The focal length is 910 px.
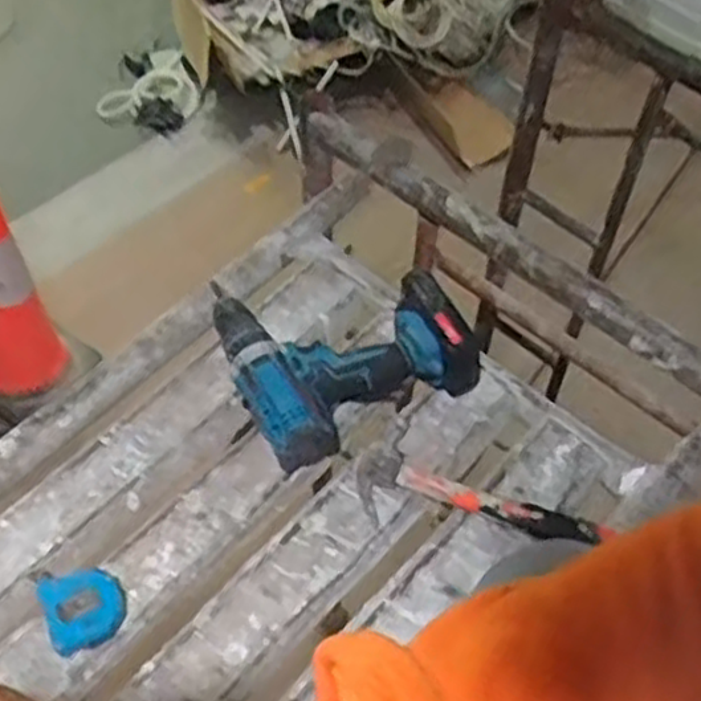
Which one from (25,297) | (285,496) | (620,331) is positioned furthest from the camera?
(25,297)

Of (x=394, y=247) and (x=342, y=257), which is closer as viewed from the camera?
(x=342, y=257)

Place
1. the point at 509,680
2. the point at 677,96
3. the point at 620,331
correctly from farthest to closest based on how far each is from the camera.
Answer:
the point at 677,96 > the point at 620,331 > the point at 509,680

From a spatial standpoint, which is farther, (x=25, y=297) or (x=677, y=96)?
(x=25, y=297)

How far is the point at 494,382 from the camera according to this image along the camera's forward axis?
0.868 metres

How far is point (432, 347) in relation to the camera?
81.7 cm

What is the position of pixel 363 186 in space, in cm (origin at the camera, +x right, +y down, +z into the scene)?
(1.6, -19.9, 109.9)

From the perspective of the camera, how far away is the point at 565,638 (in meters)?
0.292

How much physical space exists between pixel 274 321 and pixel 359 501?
22.4 cm

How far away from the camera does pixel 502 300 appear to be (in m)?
1.074

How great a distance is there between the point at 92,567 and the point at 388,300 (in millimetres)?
392

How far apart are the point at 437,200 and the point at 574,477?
37.8 cm

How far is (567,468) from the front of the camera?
2.683 ft

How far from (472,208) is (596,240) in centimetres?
61.5

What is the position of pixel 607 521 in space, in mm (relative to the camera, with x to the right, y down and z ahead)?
(223, 149, 790)

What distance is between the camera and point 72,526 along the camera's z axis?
2.607 ft

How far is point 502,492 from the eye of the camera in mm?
802

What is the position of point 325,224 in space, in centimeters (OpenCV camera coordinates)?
(-2.8, -14.1, 102.0)

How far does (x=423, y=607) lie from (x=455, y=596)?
1.10 inches

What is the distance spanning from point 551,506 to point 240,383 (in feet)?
0.985

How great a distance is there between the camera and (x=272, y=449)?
816 mm

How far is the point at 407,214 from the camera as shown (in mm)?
1095

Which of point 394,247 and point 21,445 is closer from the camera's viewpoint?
point 21,445
